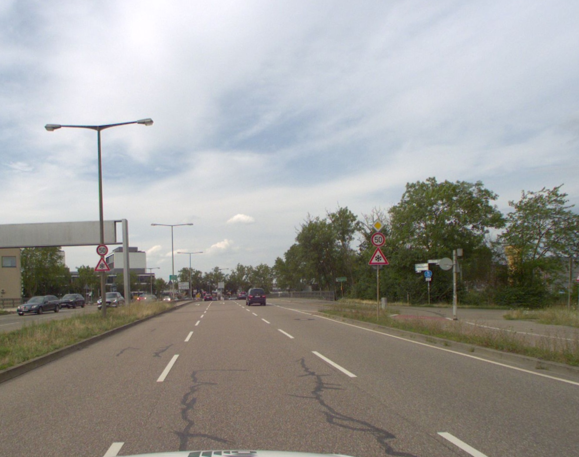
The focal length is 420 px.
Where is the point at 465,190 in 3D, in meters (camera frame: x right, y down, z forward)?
(13.09, -2.66, 36.16)

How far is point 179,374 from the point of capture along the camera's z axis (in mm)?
7235

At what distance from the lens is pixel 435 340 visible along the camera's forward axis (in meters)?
12.5

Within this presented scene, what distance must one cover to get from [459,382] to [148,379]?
16.6 ft

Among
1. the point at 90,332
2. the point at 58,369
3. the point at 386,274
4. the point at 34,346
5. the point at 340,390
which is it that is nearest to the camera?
the point at 340,390

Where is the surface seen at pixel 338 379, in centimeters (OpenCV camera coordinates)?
(78, 246, 689)

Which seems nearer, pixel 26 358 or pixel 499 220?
pixel 26 358

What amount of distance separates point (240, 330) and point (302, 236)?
31786 mm

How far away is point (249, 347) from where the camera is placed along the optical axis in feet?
35.9

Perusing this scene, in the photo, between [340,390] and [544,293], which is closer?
[340,390]

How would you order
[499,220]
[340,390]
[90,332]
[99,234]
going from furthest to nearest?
[499,220] > [99,234] > [90,332] > [340,390]

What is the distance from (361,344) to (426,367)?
348 centimetres

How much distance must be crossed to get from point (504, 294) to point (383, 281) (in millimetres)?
8988

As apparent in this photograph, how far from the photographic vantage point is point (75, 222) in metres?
30.0

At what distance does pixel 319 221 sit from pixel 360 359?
1521 inches

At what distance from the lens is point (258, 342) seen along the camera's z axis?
38.8ft

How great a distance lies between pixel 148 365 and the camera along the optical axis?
8.13 metres

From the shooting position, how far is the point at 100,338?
13305 mm

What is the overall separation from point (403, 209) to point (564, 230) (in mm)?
11645

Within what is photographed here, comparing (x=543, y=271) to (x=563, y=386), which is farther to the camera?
(x=543, y=271)

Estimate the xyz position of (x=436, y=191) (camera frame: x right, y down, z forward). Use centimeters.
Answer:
(1180, -274, 3869)

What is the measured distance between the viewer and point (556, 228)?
3555 centimetres

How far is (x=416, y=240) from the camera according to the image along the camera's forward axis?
42.5 metres
